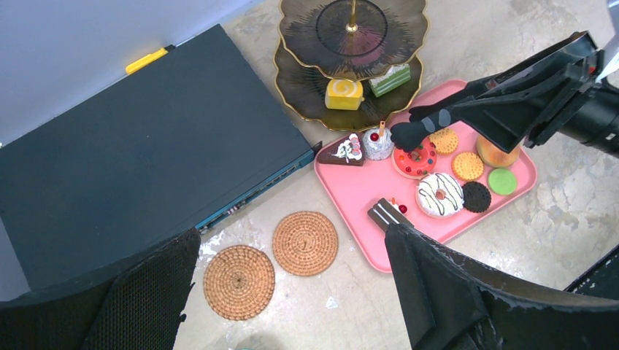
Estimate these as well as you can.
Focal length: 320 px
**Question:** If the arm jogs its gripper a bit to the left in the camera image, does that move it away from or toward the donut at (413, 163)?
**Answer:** away from

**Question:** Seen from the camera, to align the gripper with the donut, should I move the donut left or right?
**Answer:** left

